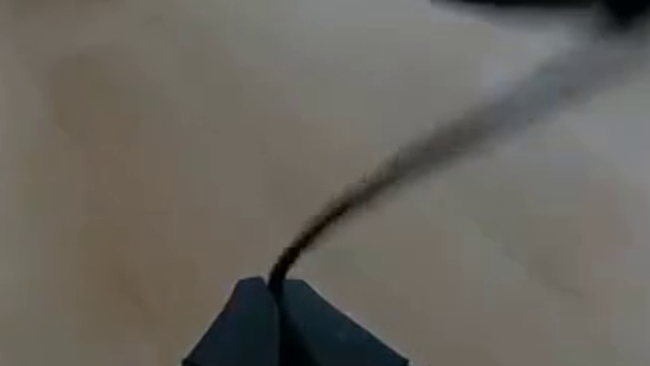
In this photo, of the point at (504, 312) and the point at (129, 73), the more distant one is the point at (129, 73).
Relative to the camera, the point at (192, 184) sits at a depth of 7.1 inches.
The straight-line distance between the point at (544, 266) and the point at (192, 184) is 3.6 inches.
Of the two, the point at (461, 212) and the point at (614, 117), the farther is the point at (614, 117).
Relative to the camera, the point at (345, 127) sits at a depth of 7.8 inches.
The camera's distance to the point at (544, 266) comes out to 6.7 inches.
The point at (461, 212) lies at a distance from the point at (345, 127) of about 1.7 inches.
